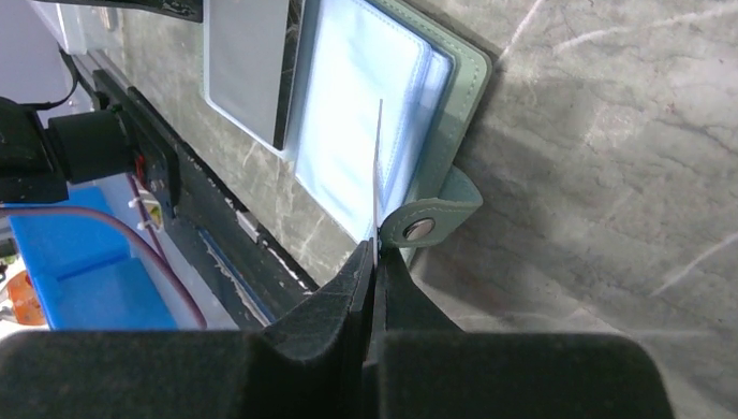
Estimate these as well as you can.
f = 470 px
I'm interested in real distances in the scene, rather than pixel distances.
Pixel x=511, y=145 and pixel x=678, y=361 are 8 cm apart.
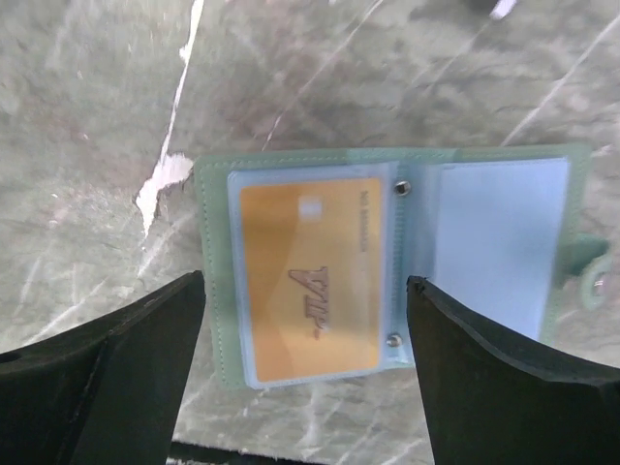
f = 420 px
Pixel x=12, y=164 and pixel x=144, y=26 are 7 cm apart.
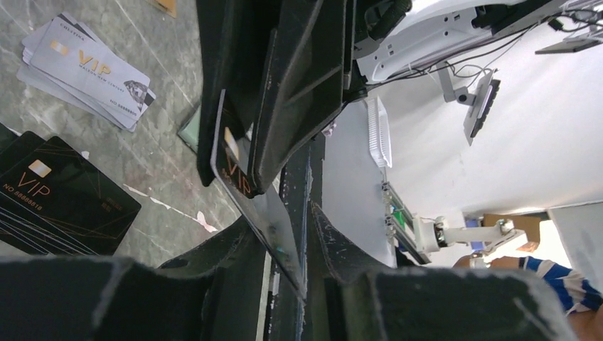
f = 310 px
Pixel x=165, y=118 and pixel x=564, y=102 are 158 cm apart.
